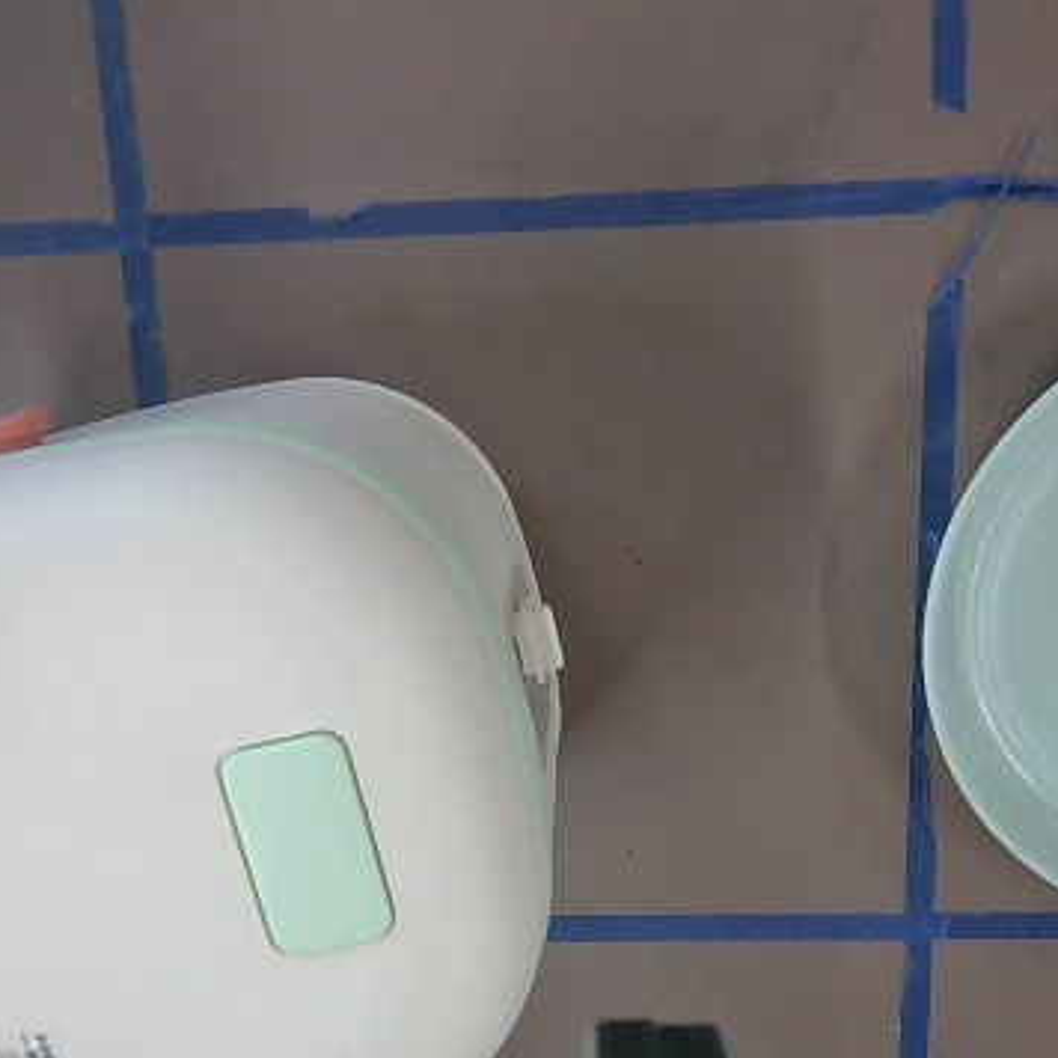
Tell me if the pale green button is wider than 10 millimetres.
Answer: yes
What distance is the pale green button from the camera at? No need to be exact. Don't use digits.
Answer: two hundred sixty-three millimetres
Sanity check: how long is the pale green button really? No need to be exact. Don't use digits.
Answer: forty-four millimetres
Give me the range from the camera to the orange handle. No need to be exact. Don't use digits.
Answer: two hundred ninety-four millimetres
